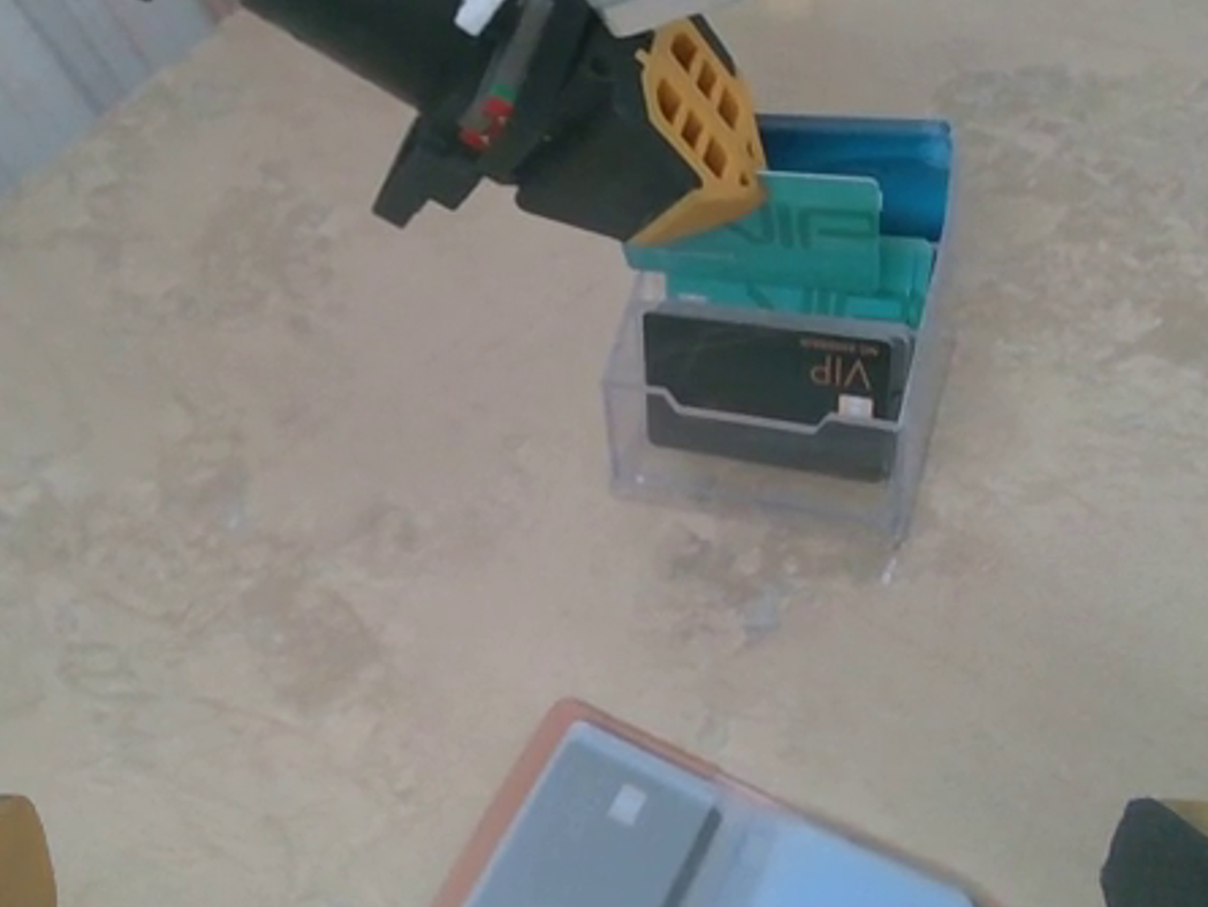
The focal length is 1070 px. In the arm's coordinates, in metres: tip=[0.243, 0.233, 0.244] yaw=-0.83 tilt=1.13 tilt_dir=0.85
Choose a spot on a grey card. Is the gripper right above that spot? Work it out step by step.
Grey card: pixel (576, 900)
Spot straight below the gripper: below the image
Gap right in the image ≈ -0.056 m
Gap up in the image ≈ 0.057 m
Image right, in the arm's axes = (cos(yaw), sin(yaw)) = (cos(-0.83), sin(-0.83)) = (0.675, -0.738)
Image up, in the arm's axes = (-sin(yaw), cos(yaw)) = (0.738, 0.675)
Move = gap right × image right + gap up × image up = -0.056 × (0.675, -0.738) + 0.057 × (0.738, 0.675) = (0.004, 0.080) m
Goal = tip + move = (0.243, 0.233) + (0.004, 0.080) = (0.247, 0.313) m
Distance to move = √(0.004² + 0.080²) = 0.080 m
Lined up (within 0.02 m)? 0.080 ≥ 0.02, so no
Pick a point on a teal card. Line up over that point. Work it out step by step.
Teal card: pixel (783, 232)
Spot straight below the gripper: below the image
Gap right in the image ≈ 0.031 m
Gap up in the image ≈ 0.251 m
Image right, in the arm's axes = (cos(yaw), sin(yaw)) = (cos(-0.83), sin(-0.83)) = (0.675, -0.738)
Image up, in the arm's axes = (-sin(yaw), cos(yaw)) = (0.738, 0.675)
Move = gap right × image right + gap up × image up = 0.031 × (0.675, -0.738) + 0.251 × (0.738, 0.675) = (0.206, 0.147) m
Goal = tip + move = (0.243, 0.233) + (0.206, 0.147) = (0.449, 0.380) m
Distance to move = √(0.206² + 0.147²) = 0.253 m
Lined up before moving (within 0.02 m)? 0.253 ≥ 0.02, so no
